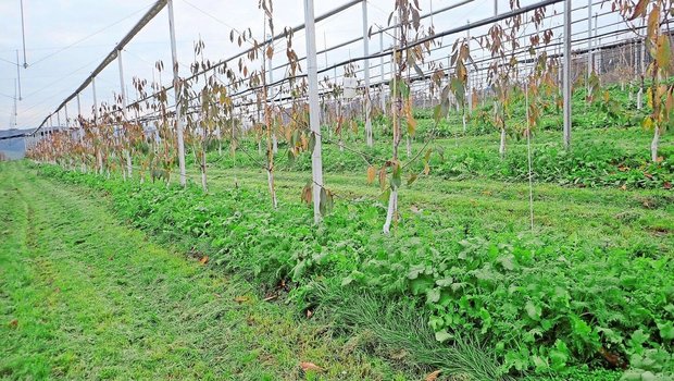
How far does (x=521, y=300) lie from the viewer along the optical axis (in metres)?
2.25

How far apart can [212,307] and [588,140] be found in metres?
6.90

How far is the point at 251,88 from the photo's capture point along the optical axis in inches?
242

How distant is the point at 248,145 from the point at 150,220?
1155 cm

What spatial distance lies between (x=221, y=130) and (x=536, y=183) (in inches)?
196

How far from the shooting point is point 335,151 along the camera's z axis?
11.1 m

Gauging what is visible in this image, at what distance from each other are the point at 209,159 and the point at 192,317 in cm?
1370

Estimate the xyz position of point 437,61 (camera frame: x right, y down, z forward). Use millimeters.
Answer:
(3880, -4970, 17422)

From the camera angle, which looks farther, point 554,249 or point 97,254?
point 97,254

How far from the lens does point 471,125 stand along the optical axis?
12797mm

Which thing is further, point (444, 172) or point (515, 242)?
point (444, 172)

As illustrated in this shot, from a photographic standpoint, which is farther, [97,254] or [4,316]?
[97,254]

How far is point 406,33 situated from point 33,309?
12.4 feet

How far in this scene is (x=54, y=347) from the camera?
114 inches

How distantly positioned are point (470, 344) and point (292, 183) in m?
6.80

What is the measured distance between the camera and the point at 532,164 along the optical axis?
21.9ft

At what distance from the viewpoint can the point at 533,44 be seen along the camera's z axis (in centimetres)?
737

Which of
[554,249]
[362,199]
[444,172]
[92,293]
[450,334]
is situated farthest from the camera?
[444,172]

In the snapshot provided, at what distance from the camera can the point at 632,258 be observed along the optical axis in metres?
3.14

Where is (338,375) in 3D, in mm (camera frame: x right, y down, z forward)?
(8, 954, 2338)

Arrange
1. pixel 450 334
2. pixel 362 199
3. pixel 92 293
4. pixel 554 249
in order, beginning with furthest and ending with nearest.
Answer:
pixel 362 199 > pixel 92 293 > pixel 554 249 > pixel 450 334

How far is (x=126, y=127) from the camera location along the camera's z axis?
10.7 m

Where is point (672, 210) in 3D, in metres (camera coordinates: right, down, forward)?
(3.29, 0.20, 4.43)
